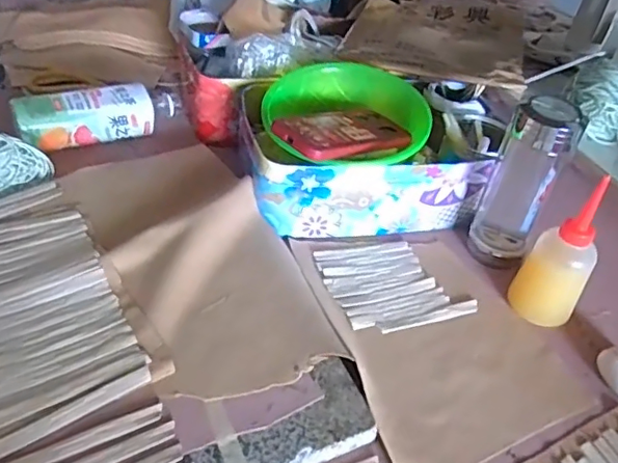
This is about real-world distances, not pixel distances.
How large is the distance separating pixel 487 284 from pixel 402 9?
1.801 ft

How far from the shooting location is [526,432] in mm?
505

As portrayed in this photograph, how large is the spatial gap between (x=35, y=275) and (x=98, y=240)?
0.065 m

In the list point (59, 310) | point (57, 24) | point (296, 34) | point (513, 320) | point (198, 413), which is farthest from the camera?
point (57, 24)

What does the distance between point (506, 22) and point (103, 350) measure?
78.8 centimetres

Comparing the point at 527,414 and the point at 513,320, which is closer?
the point at 527,414

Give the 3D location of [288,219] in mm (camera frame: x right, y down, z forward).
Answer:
(-23, -13, 641)

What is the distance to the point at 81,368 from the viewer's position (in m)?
0.468

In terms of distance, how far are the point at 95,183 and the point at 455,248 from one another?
1.372 feet

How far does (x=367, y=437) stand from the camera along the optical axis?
18.74 inches

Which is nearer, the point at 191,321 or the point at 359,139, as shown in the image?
the point at 191,321

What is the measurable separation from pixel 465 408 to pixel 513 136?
27.1 centimetres

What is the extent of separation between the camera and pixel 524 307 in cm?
59.6

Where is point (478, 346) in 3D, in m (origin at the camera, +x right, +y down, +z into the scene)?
(0.168, 0.114, 0.572)

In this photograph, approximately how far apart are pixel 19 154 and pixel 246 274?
0.942ft

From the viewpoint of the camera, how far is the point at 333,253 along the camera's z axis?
0.642m

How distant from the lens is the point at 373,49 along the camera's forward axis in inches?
30.17

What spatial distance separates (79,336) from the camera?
0.491 m

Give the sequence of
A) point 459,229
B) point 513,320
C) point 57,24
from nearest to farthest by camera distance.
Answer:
point 513,320, point 459,229, point 57,24

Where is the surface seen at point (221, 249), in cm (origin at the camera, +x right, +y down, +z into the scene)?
(-8.7, 1.8, 58.1)

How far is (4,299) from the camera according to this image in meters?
0.509

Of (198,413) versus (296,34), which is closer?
(198,413)

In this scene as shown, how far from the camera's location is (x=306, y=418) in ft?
1.519
